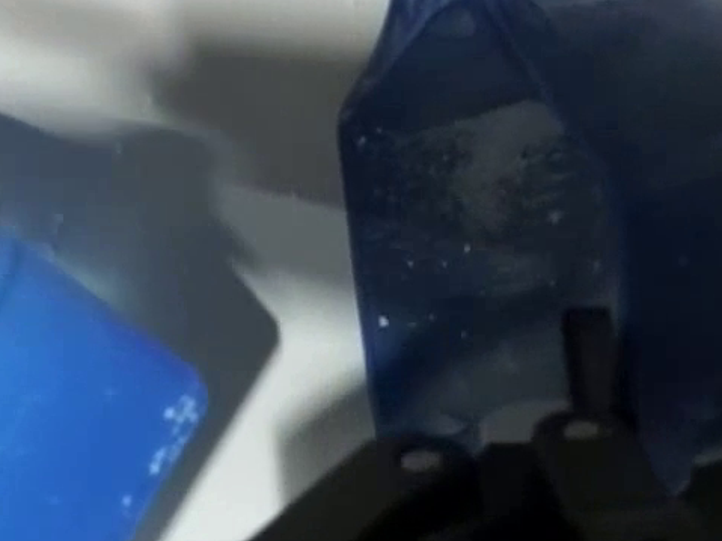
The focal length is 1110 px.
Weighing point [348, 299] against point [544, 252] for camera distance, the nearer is point [544, 252].
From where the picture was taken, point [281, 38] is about eighteen centimetres away.
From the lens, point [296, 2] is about eighteen centimetres away.
